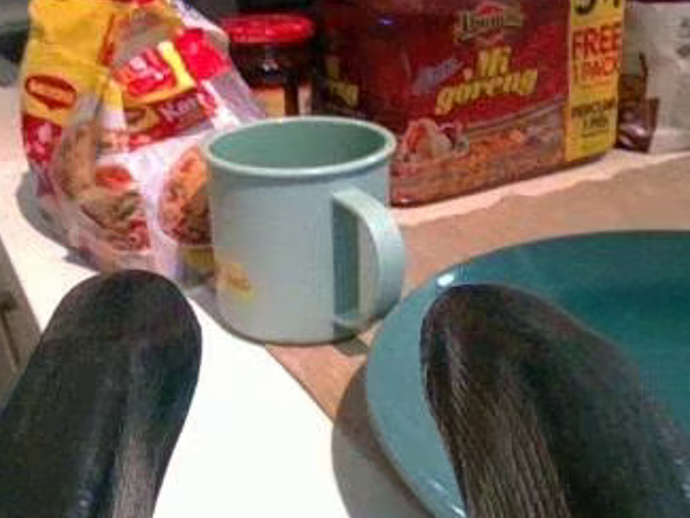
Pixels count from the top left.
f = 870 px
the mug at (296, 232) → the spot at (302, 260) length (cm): 1.2
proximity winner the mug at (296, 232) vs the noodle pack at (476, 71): mug
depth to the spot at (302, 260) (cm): 34.4
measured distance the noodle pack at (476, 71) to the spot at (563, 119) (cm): 7.4
